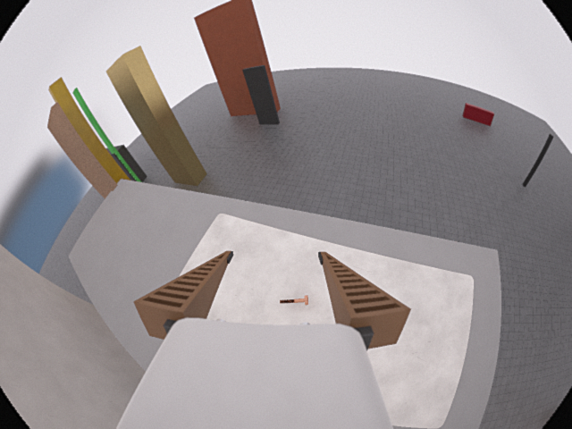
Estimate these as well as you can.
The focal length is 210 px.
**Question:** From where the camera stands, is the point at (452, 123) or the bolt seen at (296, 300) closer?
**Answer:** Weighing the point at (452, 123) against the bolt seen at (296, 300) for camera distance, the nearer is the bolt seen at (296, 300).

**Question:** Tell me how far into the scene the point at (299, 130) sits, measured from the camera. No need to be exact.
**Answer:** The distance from the camera to the point at (299, 130) is 203 cm.

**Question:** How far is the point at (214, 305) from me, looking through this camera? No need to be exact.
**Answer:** The camera depth at the point at (214, 305) is 40 cm.

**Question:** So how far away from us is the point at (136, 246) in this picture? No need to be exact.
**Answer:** From where the picture was taken, the point at (136, 246) is about 56 cm away.

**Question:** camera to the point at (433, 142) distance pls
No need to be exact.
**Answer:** Looking through the camera, the point at (433, 142) is about 157 cm away.

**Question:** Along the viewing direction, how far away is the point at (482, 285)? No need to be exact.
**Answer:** The distance between the lens and the point at (482, 285) is 29 cm.

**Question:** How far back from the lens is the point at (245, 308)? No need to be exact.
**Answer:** The depth of the point at (245, 308) is 39 cm.

